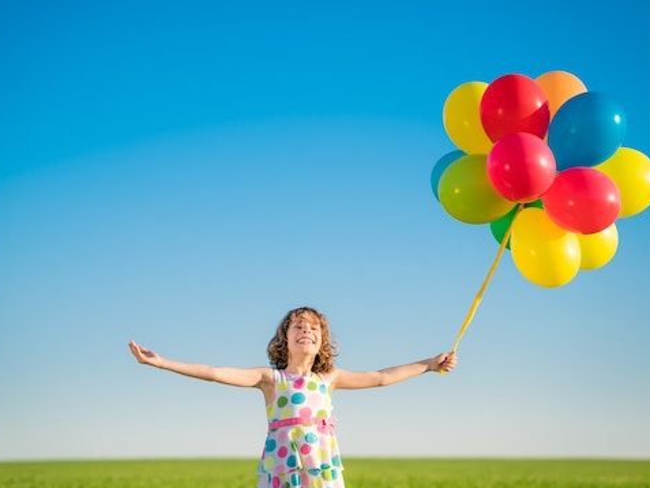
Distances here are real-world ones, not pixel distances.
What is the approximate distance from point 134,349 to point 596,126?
367 centimetres

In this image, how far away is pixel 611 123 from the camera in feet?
21.5

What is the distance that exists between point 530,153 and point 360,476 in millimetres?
19809

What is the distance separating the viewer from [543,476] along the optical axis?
28.8 m

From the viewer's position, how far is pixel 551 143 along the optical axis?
6.66 m

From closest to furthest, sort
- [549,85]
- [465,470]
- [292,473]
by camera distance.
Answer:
[292,473], [549,85], [465,470]

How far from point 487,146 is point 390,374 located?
6.67 ft

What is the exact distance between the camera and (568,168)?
21.8ft

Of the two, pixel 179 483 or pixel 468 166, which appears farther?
pixel 179 483

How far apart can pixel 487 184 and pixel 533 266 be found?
0.73 metres

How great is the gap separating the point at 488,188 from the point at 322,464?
2409mm

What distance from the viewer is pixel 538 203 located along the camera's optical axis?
696 cm

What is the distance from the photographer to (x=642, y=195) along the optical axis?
7037 millimetres

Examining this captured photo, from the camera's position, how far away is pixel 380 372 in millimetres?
6553

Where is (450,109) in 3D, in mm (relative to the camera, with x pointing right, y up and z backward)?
(1031, 1104, -7236)

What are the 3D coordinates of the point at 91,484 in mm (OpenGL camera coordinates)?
(-5571, -5751, -20881)

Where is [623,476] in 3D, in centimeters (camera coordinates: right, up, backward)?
(923, -719, -2750)

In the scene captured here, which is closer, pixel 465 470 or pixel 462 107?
pixel 462 107

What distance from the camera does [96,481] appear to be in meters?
22.7

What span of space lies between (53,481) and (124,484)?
154 inches

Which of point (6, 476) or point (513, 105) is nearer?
point (513, 105)

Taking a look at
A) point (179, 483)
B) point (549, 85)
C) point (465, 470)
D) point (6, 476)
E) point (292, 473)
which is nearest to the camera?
point (292, 473)

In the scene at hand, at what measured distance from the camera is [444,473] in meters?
31.8
